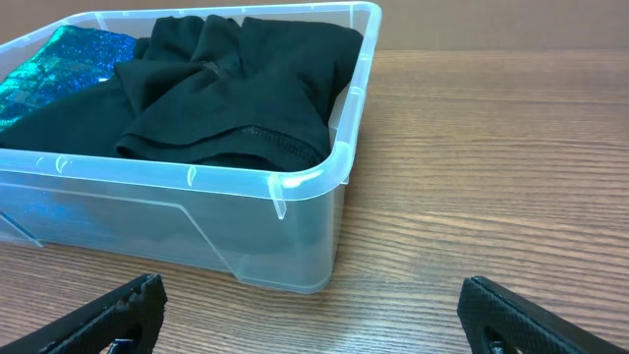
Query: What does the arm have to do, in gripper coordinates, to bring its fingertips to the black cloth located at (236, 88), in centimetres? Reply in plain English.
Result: In the end effector's own frame, reaching the black cloth located at (236, 88) takes a move of 4.7 centimetres left, 3.8 centimetres up and 12.8 centimetres forward.
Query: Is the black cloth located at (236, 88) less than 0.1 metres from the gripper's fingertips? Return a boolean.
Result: False
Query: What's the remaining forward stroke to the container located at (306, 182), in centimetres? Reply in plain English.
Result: Moving straight along its axis, the tool tip reaches the level of the container located at (306, 182) after 5.5 centimetres.
